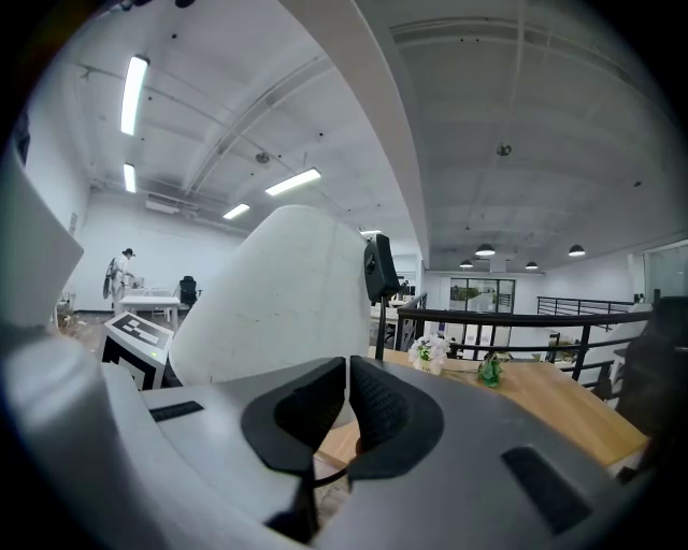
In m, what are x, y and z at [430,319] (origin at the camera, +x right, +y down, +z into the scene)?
(0.577, 0.296, 1.052)

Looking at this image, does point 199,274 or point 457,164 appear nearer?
point 457,164

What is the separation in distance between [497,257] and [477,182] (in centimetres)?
350.6

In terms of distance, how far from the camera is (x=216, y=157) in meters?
2.420

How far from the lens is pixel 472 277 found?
5.369 metres

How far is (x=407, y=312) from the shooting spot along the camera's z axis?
3.702ft

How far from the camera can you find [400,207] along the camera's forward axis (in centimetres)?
498.0

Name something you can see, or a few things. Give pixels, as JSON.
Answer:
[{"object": "shade", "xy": [281, 289]}, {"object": "inline switch", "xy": [380, 269]}]

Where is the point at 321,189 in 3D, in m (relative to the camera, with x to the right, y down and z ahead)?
(-0.735, -2.503, 4.297)

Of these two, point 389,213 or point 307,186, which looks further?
point 389,213

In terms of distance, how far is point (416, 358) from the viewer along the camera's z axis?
684 millimetres

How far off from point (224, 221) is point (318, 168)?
3.789 m

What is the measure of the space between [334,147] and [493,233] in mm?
5947

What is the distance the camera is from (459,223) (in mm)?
4909

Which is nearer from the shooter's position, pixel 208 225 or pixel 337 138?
pixel 337 138

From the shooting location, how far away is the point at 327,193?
4.521 metres

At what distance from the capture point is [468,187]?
325.2 centimetres

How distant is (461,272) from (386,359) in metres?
6.333
